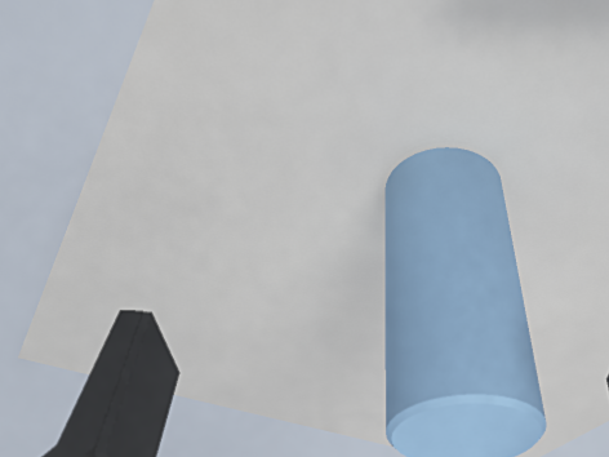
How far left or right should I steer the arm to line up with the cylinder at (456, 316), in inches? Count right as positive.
0.6
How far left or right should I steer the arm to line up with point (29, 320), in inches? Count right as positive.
-5.9
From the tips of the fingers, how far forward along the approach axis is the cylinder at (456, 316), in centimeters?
1.5
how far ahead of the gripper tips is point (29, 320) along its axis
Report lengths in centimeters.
7.3
